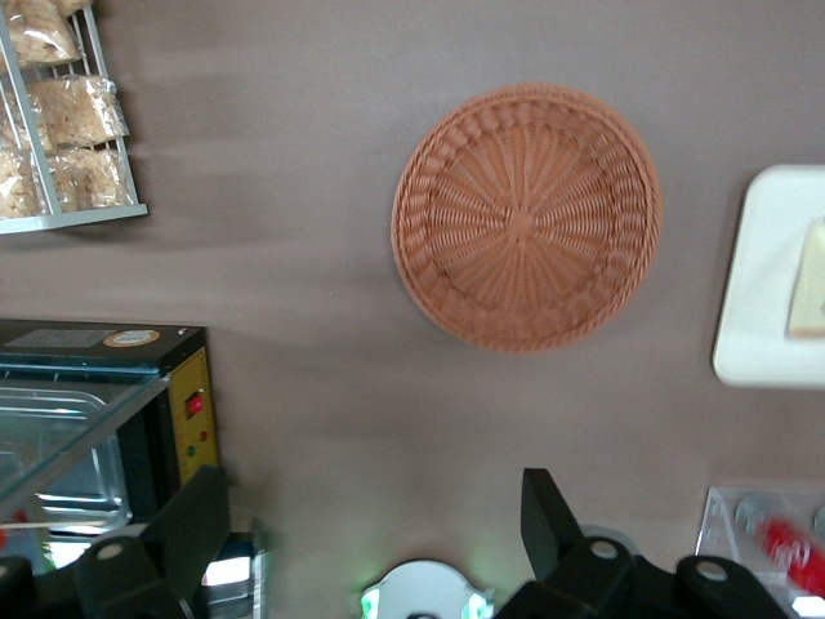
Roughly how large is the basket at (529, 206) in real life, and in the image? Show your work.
True size ≈ 29.0 cm
Opposite edges: (392, 217), (660, 217)
Size in pixels = 660 − 392 = 268 px
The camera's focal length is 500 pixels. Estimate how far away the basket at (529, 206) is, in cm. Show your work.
Distance = focal length × true size / size in pixels = 500 × 29.0 / 268 = 54.1 cm
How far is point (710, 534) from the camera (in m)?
0.717
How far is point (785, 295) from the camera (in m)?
0.609
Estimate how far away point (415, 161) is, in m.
0.536
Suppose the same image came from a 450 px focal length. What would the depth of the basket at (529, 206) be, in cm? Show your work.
Distance = focal length × true size / size in pixels = 450 × 29.0 / 268 = 48.7 cm
